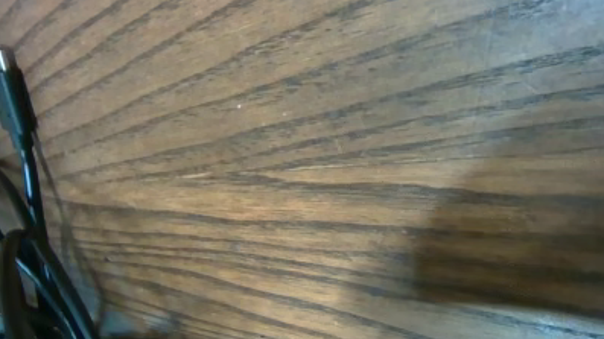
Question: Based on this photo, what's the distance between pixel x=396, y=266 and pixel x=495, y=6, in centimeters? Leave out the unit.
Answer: 5.5

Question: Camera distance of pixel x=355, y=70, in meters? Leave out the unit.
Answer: 0.089

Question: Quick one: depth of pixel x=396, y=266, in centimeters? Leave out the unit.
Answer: 10.2

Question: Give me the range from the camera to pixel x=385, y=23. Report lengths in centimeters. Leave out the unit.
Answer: 8.2

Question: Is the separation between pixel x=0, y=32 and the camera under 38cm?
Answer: Yes

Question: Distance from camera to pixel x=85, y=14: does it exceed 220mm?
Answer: No

